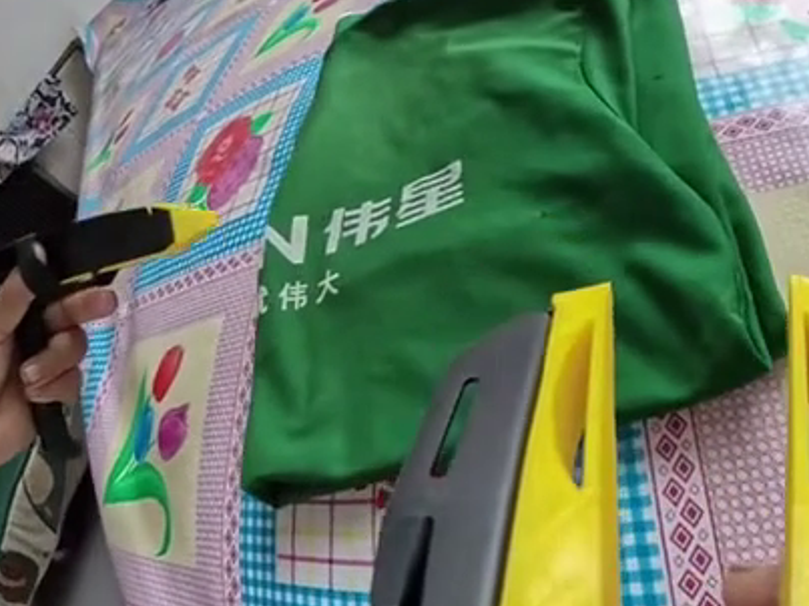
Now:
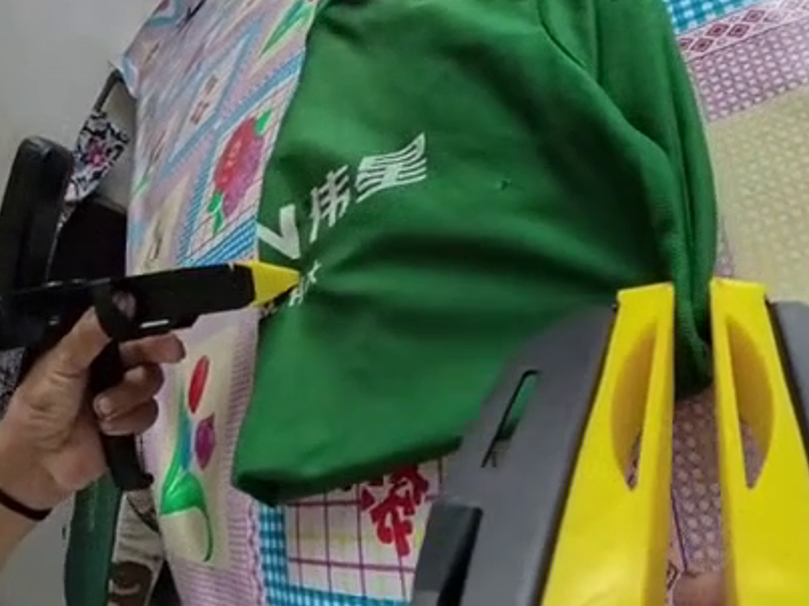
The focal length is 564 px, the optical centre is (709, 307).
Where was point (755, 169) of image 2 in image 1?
[777, 240]
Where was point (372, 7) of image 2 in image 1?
[405, 39]
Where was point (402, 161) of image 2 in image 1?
[438, 185]
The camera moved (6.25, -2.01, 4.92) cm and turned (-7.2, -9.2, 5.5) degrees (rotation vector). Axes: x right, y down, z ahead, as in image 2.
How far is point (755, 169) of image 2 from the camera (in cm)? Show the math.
Same point in image 1: (777, 240)
Lens distortion: small
Corrected for the turn = (777, 240) rotated by (7.2, 9.2, -5.5) degrees = (864, 152)
Disparity in x = 864 - 755 = 109 px
Pixels from centre = 864 - 709 = 155 px
Depth = (focal length * move right - pixels from centre * move ahead) / disparity = (564 * 6.25 - 155 * 4.92) / 109 = (3525 - 762.6) / 109 = 2762.4 / 109 = 25.3 cm
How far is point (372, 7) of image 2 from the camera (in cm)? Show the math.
Same point in image 1: (405, 39)
Lens distortion: too large to triangulate
Estimated depth: about 41.2 cm
